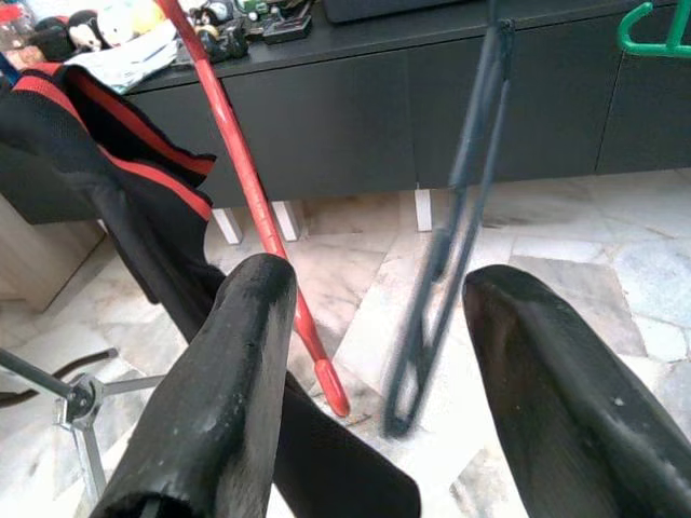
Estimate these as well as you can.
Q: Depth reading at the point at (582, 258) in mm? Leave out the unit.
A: 1040
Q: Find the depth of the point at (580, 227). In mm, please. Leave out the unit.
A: 1113
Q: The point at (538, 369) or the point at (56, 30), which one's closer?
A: point at (538, 369)
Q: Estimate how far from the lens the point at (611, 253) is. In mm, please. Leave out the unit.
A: 1037
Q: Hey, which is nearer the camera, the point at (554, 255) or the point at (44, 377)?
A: point at (44, 377)
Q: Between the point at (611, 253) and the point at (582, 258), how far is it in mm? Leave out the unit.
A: 69
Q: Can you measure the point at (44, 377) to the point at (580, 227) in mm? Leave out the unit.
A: 1158
